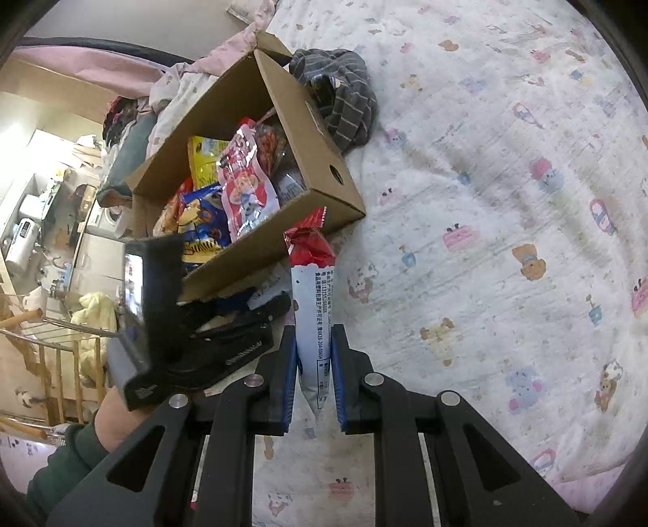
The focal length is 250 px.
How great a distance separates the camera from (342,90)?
0.628 ft

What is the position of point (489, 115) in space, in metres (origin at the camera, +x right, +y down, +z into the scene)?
(0.145, -0.128, 0.138)

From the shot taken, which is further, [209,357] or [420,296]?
[420,296]

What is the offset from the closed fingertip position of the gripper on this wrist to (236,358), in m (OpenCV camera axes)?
(-0.051, 0.020, 0.019)

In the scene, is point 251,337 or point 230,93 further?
point 230,93

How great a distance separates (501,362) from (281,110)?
0.219 metres

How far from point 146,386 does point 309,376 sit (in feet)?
0.306

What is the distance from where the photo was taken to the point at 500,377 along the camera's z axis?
107mm

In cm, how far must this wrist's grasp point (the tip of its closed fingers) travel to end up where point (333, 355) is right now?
3.4

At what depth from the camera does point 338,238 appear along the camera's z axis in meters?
0.217

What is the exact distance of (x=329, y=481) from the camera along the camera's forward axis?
0.148 metres

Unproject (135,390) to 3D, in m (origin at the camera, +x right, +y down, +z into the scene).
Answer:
(-0.100, 0.068, 0.102)

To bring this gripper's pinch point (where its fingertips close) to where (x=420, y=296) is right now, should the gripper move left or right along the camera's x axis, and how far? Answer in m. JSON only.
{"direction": "right", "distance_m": 0.073}

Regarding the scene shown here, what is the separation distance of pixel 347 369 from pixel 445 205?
147 millimetres

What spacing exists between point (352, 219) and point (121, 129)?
1.035 meters

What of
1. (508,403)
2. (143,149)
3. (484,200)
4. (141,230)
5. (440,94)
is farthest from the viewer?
(143,149)

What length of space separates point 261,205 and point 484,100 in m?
0.217

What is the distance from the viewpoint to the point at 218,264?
0.669 ft

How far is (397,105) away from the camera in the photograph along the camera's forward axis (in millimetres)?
204

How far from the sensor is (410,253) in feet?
0.570

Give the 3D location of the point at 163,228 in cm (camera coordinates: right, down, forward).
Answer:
(-17.4, -4.8, 24.9)

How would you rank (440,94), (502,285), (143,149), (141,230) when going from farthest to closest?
(143,149) > (141,230) > (440,94) > (502,285)

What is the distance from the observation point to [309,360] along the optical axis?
0.103 metres

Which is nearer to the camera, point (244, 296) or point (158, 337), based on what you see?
point (158, 337)

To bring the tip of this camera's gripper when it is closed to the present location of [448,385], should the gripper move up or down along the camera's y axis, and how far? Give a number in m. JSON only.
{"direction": "down", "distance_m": 0.035}

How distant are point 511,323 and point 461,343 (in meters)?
0.036

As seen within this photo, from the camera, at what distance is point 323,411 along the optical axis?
17.7 cm
